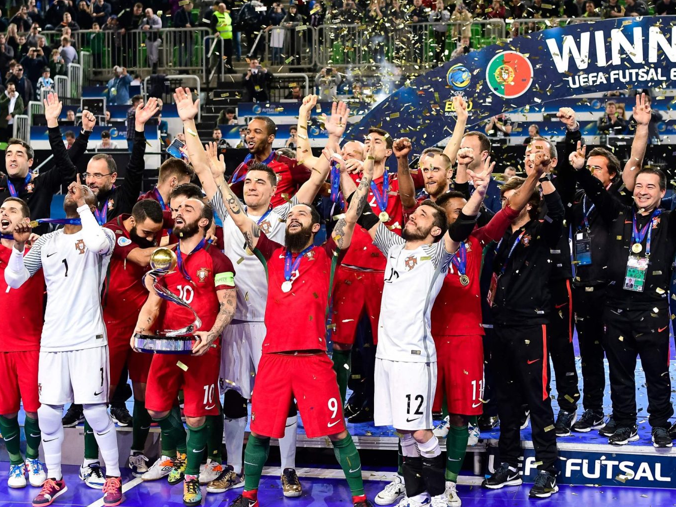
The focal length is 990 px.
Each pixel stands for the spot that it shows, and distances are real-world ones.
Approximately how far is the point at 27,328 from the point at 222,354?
1394 millimetres

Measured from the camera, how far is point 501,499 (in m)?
6.72

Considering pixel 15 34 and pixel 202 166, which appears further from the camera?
pixel 15 34

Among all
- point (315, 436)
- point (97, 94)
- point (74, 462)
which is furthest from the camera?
point (97, 94)

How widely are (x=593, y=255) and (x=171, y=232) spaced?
10.2ft

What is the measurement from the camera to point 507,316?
679 cm

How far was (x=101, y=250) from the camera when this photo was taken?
6.78 meters

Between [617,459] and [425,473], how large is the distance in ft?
4.74

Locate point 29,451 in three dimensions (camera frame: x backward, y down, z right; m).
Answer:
(-7.21, 1.45, -2.26)

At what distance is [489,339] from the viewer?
7.39 meters

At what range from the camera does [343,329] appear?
722 cm

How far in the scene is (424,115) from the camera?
8162 mm

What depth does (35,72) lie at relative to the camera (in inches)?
882

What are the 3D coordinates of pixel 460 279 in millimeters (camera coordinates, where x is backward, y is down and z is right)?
(-6591, 175, 818)

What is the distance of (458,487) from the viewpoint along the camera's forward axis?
699 centimetres

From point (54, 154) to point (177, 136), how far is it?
0.94 m

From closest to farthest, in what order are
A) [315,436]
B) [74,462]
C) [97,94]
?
[315,436]
[74,462]
[97,94]

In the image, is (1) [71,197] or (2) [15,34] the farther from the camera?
(2) [15,34]

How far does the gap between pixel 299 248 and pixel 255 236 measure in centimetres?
32

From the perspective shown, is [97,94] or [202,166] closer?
[202,166]

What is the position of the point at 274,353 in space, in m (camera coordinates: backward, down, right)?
(-6.32, 0.64, -0.41)

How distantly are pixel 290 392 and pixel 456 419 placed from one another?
114 centimetres

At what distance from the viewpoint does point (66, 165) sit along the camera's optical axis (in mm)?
7565
